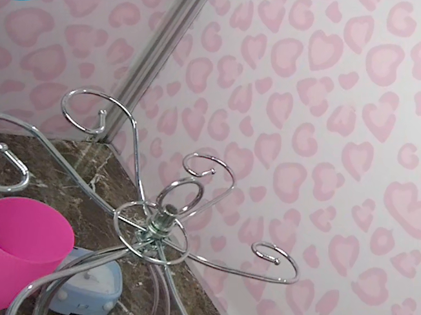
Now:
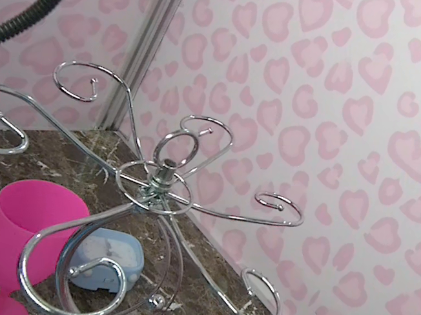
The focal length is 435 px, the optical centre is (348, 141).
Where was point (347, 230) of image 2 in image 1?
[334, 276]
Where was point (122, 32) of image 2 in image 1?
[128, 47]
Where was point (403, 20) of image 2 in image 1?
[412, 73]
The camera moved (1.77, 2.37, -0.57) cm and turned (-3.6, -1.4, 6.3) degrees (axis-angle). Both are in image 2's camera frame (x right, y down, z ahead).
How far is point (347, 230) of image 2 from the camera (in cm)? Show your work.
Match in image 1: (334, 276)
Lens distortion: small, but non-square pixels can throw off triangulation
Depth ≈ 76.6 cm
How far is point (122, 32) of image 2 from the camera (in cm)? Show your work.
Match in image 1: (128, 47)
Lens distortion: small, but non-square pixels can throw off triangulation
Depth ≈ 89.5 cm
